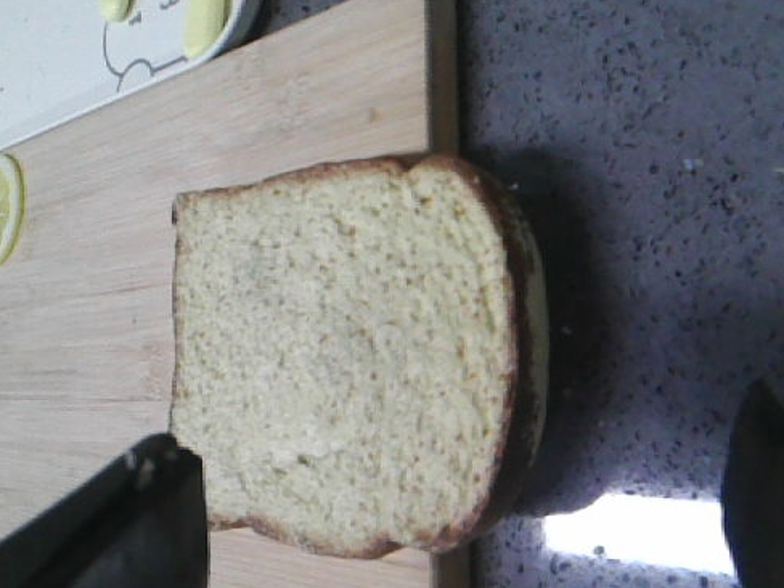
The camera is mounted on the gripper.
The forward distance from the fingertips along the approach axis to the slice at pixel (362, 307) is eleven centimetres.
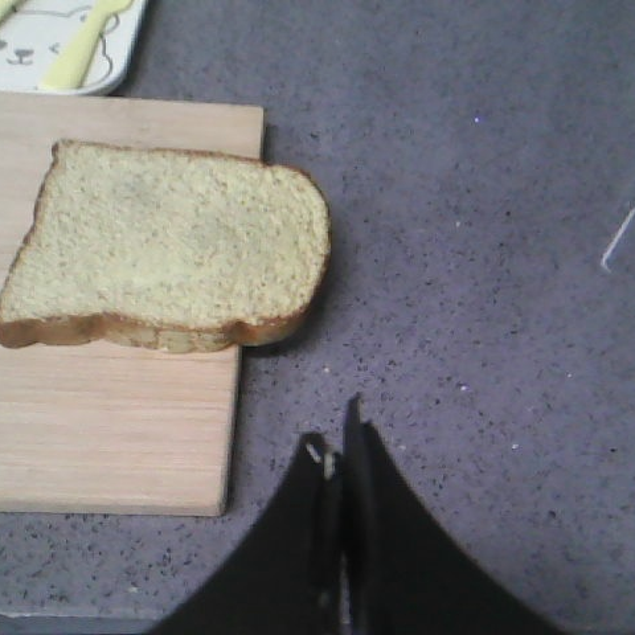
The forward distance from the fingertips along the approach axis to the slice is twenty centimetres.
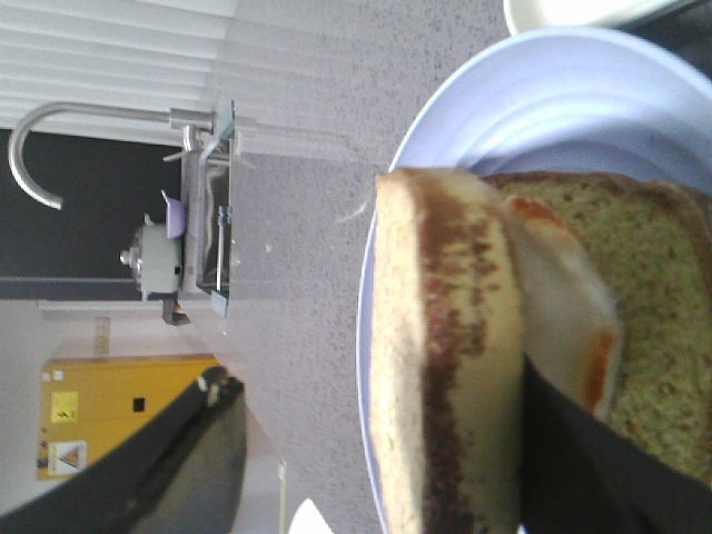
The forward distance from the fingertips along the approach axis to the plate at pixel (582, 99) is eight centimetres.
